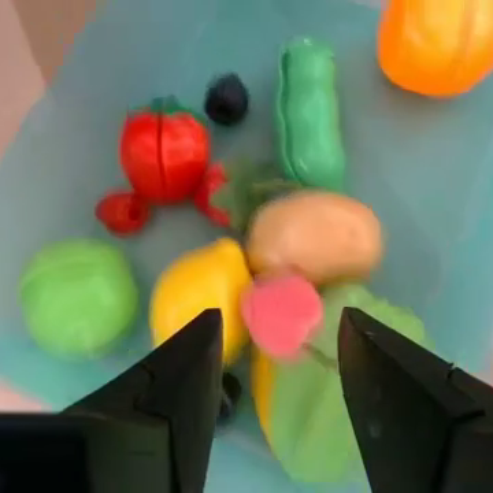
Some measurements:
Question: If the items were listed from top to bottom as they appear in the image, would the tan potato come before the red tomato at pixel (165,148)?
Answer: No.

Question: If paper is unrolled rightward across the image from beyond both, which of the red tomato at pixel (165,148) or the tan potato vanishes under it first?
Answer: The red tomato.

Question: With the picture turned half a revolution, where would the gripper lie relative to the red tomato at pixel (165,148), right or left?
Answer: Left.

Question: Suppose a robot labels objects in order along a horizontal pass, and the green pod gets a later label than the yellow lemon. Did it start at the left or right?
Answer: Left.

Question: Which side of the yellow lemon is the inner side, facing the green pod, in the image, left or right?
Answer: Right.

